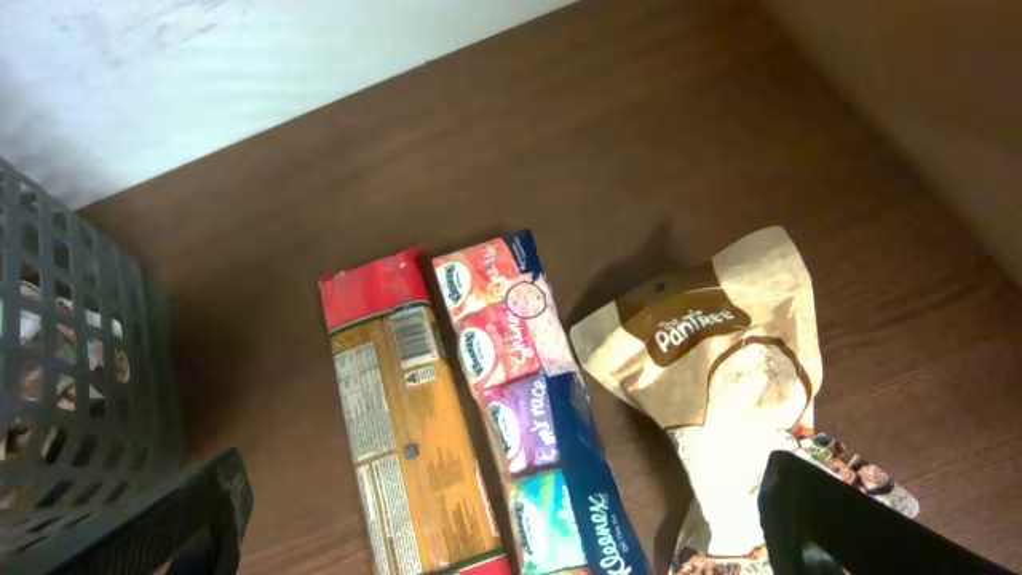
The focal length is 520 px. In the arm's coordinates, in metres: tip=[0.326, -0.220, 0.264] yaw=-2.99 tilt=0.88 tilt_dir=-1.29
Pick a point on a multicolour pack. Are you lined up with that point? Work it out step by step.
Multicolour pack: pixel (566, 508)
Going straight down, the gripper lands at: (565, 511)
Gap right in the image ≈ 0.000 m
Gap up in the image ≈ 0.001 m
Image right, in the arm's axes = (cos(yaw), sin(yaw)) = (cos(-2.99), sin(-2.99)) = (-0.989, -0.151)
Image up, in the arm's axes = (-sin(yaw), cos(yaw)) = (0.151, -0.989)
Move = gap right × image right + gap up × image up = 0.000 × (-0.989, -0.151) + 0.001 × (0.151, -0.989) = (0.000, -0.001) m
New position = tip + move = (0.326, -0.220) + (0.000, -0.001) = (0.326, -0.221) m
Distance to move = √(0.000² + (-0.001)²) = 0.001 m
Lined up (within 0.02 m)? 0.001 < 0.02, so yes
